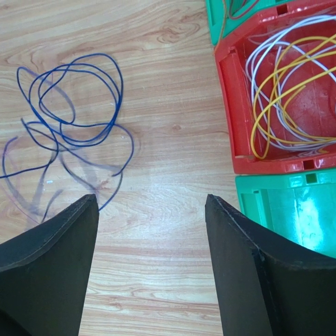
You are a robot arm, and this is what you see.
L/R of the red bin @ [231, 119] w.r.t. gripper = Right.
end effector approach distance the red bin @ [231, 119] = 12.5 centimeters.
